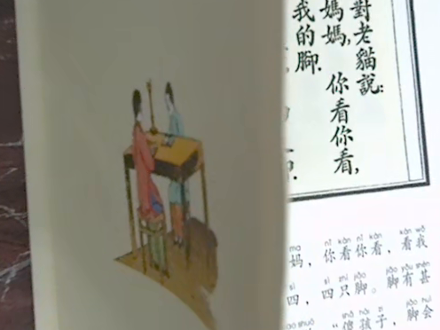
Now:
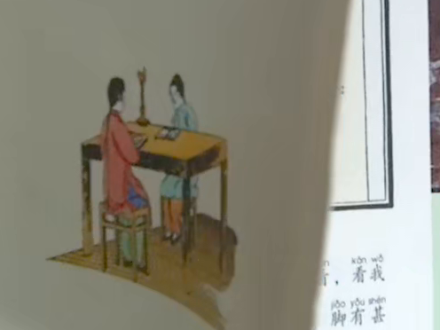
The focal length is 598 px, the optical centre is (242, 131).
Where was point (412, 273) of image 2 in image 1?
[381, 316]
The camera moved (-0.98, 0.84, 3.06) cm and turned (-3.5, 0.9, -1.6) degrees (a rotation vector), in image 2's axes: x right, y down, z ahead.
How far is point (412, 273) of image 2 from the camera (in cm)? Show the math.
Match in image 1: (381, 316)
Lens distortion: small, but non-square pixels can throw off triangulation
Depth ≈ 19.9 cm
